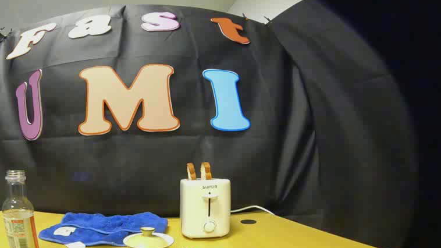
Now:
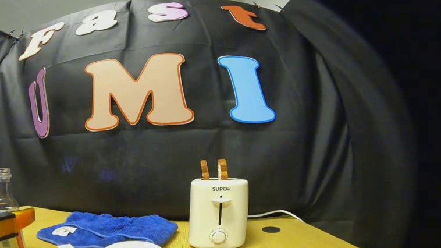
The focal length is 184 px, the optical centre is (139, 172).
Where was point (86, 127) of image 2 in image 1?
[80, 131]
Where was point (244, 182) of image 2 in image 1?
[227, 181]
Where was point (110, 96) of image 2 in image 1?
[104, 102]
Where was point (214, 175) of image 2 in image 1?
[198, 176]
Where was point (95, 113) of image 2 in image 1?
[88, 118]
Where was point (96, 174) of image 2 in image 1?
[87, 176]
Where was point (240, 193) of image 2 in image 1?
[224, 190]
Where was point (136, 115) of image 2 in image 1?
[127, 121]
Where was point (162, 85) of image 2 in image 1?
[152, 95]
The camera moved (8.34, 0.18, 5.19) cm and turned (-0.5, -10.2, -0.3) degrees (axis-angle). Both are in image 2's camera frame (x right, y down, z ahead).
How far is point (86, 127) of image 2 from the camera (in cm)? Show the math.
Same point in image 1: (80, 131)
Lens distortion: too large to triangulate
Depth by eye ≈ 64.7 cm
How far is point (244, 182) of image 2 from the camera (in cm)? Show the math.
Same point in image 1: (227, 181)
Lens distortion: too large to triangulate
Depth by eye ≈ 33.5 cm
